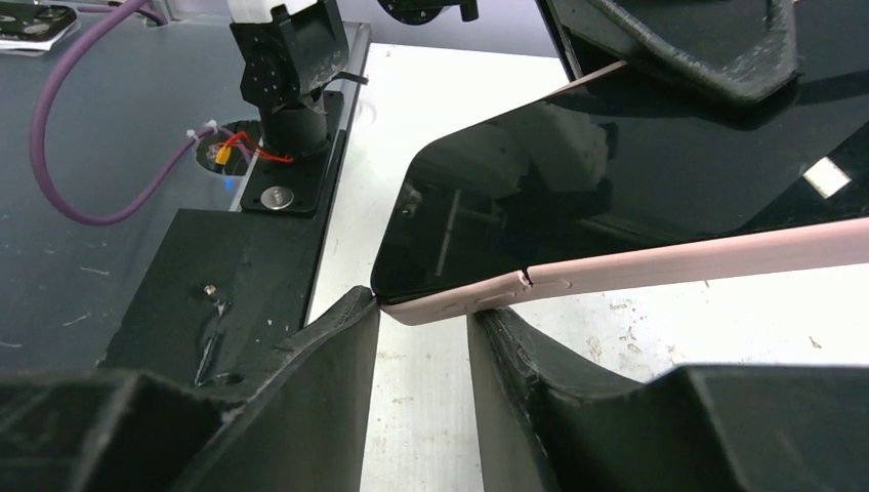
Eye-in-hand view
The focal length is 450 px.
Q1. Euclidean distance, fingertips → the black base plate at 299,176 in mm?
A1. 325 mm

